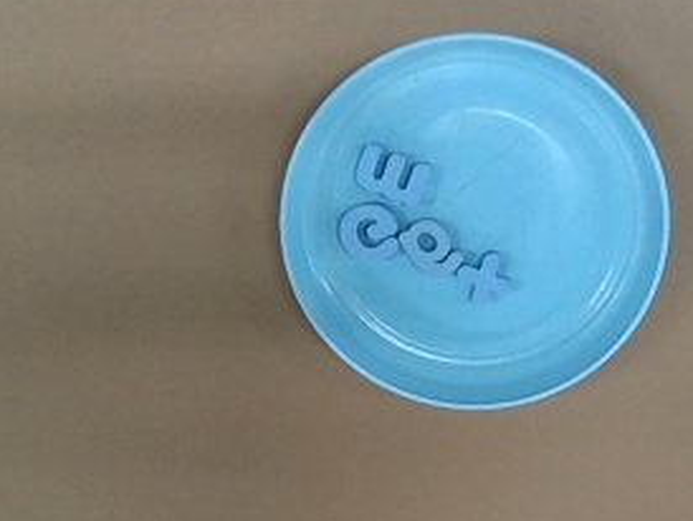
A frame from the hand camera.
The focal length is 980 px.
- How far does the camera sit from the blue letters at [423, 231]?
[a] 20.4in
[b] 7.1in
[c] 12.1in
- a
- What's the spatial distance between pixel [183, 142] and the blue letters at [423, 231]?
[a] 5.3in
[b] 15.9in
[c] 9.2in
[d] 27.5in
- a
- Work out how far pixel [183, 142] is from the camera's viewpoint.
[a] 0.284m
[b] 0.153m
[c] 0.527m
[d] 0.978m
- c
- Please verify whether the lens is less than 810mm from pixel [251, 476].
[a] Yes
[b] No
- a
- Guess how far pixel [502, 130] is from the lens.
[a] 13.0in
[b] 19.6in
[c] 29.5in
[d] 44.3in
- b
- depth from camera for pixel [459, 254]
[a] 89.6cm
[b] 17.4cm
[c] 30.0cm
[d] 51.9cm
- d
